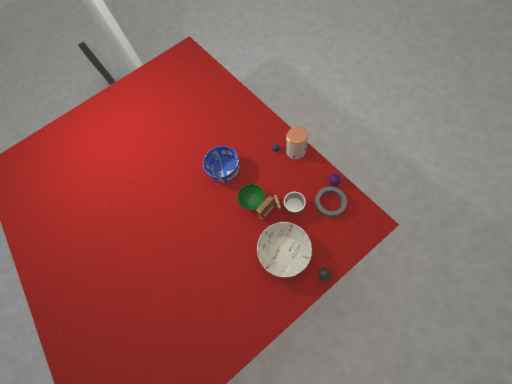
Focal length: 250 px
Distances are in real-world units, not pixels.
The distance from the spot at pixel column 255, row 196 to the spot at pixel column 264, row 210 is 108 mm.
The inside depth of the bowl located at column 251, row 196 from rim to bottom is 31 mm.
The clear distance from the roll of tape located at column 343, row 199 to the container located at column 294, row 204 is 36 mm.
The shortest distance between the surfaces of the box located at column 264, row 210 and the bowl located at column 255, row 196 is 14 mm.
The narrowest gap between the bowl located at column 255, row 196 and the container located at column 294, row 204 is 67 mm.
